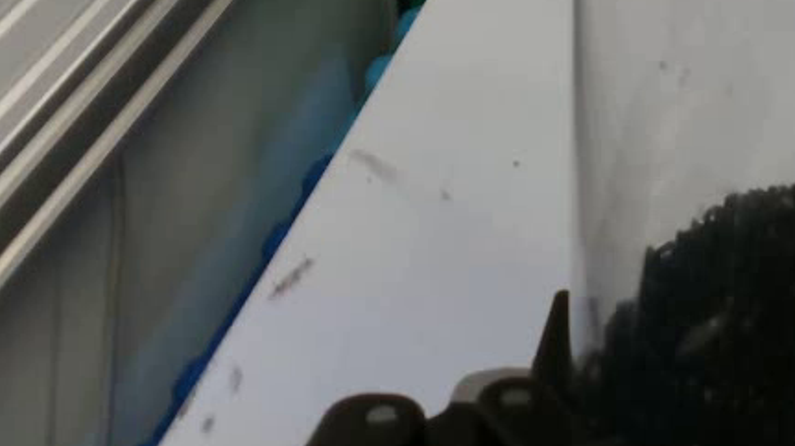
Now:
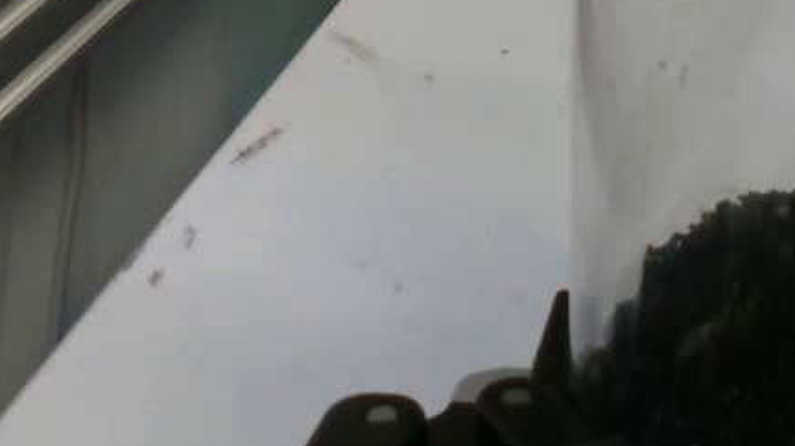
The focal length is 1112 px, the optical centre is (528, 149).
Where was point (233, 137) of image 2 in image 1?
[268, 271]
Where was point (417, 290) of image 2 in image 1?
hidden
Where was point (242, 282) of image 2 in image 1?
[287, 428]
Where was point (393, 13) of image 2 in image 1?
[410, 124]
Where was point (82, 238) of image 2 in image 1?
[130, 288]
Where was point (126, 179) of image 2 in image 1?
[167, 226]
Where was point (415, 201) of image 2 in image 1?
[440, 332]
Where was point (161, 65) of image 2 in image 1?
[192, 115]
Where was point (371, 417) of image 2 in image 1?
on the gripper
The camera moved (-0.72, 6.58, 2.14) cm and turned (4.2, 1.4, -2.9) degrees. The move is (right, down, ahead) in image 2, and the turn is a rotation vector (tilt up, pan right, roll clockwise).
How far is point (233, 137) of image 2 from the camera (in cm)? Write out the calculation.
In image 1: (268, 271)
Lens distortion: small
Corrected for the turn = (268, 271) rotated by (-4.2, -1.4, 2.9) degrees = (228, 341)
Shift in y = 341 − 137 = 204 px
Pixels from centre = 341 − 149 = 192 px
Depth = (focal length × move down − pixels from centre × move ahead) / shift = (1112 × 6.58 − 192 × 2.14) / 204 = (7316.96 − 410.88) / 204 = 6906.08 / 204 = 33.9 cm
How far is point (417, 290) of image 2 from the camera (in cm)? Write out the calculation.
In image 1: hidden, so can't triangulate
Depth by eye ≈ 29.7 cm
